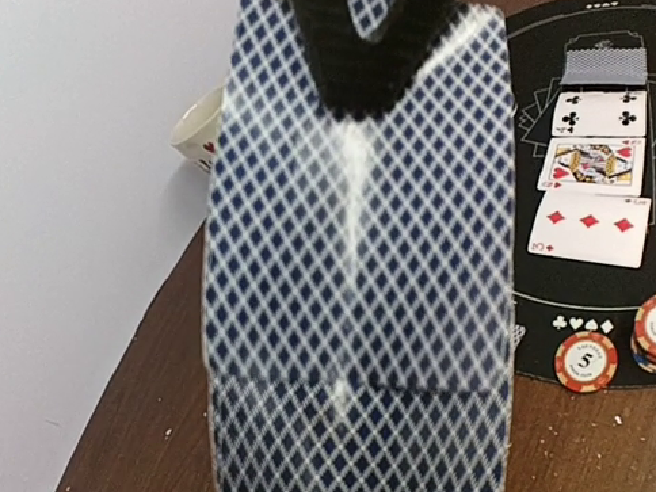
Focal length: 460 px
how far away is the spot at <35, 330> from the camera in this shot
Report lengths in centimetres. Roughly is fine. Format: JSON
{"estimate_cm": 48}

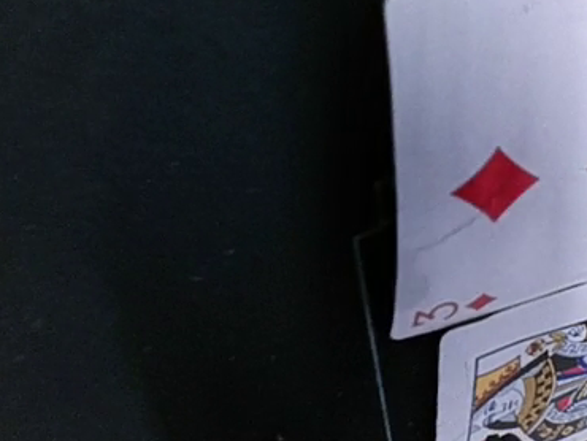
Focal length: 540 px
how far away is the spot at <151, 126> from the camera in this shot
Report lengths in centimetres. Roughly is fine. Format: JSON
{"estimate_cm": 7}

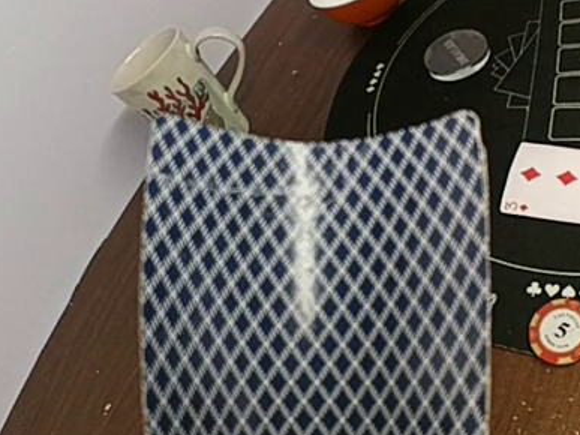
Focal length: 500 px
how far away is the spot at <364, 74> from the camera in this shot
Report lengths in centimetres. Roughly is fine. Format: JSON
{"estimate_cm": 49}

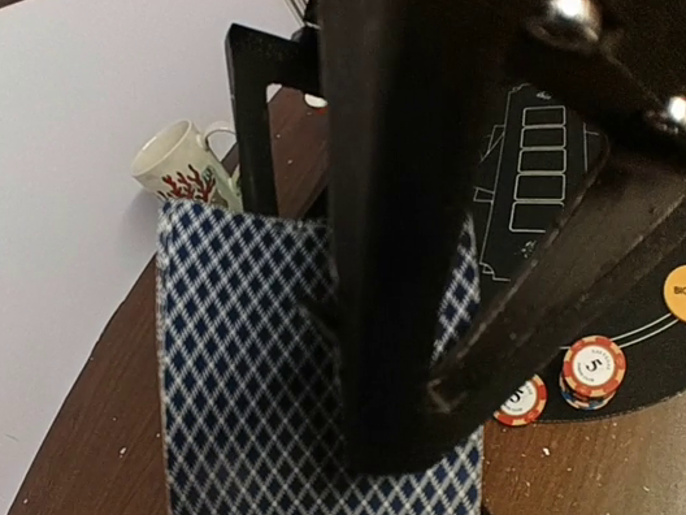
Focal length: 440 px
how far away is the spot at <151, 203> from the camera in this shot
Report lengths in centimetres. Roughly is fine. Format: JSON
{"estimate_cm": 59}

